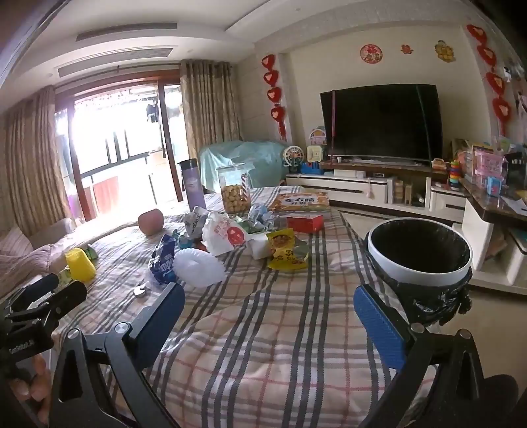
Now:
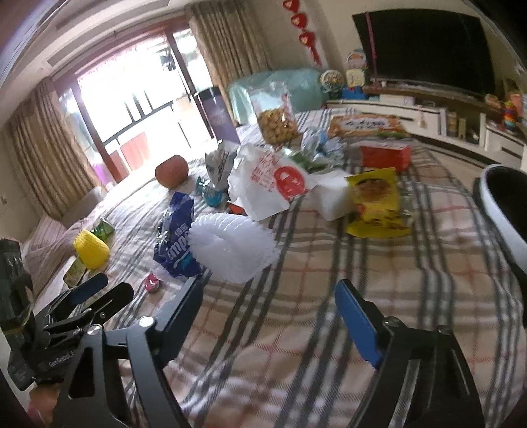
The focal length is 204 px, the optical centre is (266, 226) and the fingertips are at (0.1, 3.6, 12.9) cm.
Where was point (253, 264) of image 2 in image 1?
[211, 277]
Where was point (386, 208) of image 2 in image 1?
[286, 250]
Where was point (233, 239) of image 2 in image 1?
[202, 262]
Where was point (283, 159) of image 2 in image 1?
[233, 222]
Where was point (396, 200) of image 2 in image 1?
[293, 245]
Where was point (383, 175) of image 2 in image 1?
[287, 233]
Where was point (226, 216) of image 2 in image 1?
[198, 250]
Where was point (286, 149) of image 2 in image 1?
[238, 217]
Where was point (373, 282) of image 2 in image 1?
[275, 286]
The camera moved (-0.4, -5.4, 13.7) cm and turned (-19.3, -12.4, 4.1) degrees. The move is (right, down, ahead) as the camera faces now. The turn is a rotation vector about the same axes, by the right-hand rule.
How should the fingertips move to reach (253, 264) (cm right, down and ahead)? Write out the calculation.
In image 1: (211, 277)
Lens distortion: too large to triangulate
Estimated depth ≈ 18.6 cm
Right of the camera = (x − centre x) × depth ÷ focal length = (253 − 266) × 18.6 ÷ 204 = -1.2 cm
Down from the camera = (y − centre y) × depth ÷ focal length = (264 − 226) × 18.6 ÷ 204 = 3.5 cm
Offset = (right, down, depth) − fingertips = (-1.2, 3.5, 18.6) − (0.1, 3.6, 12.9) = (-1.3, -0.1, 5.7) cm
Between the fingers? no
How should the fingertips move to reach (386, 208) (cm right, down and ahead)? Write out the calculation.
In image 1: (286, 250)
Lens distortion: too large to triangulate
Estimated depth ≈ 13.9 cm
Right of the camera ≈ 9.4 cm
Down from the camera ≈ -1.4 cm
Offset = (right, down, depth) − fingertips = (9.4, -1.4, 13.9) − (0.1, 3.6, 12.9) = (9.3, -5.0, 1.0) cm
Between the fingers? no
